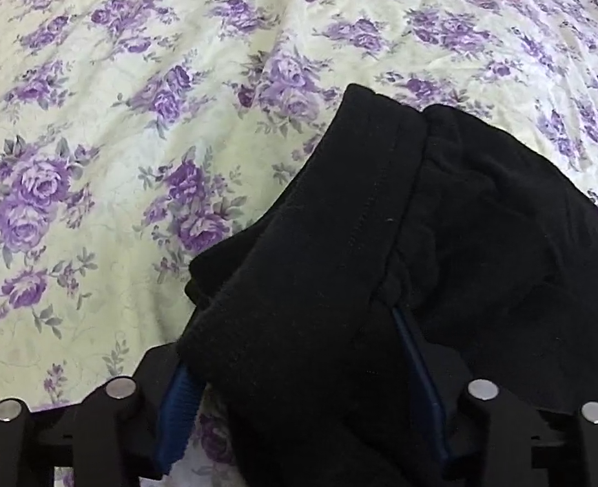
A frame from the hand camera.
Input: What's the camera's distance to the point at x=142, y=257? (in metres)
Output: 0.138m.
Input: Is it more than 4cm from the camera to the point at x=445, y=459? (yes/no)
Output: Yes.
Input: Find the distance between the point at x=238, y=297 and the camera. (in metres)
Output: 0.104m.
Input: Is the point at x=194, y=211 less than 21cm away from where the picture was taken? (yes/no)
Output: Yes.
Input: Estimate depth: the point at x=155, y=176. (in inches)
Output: 6.3in.
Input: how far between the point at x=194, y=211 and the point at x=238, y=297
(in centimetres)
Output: 6.1cm.
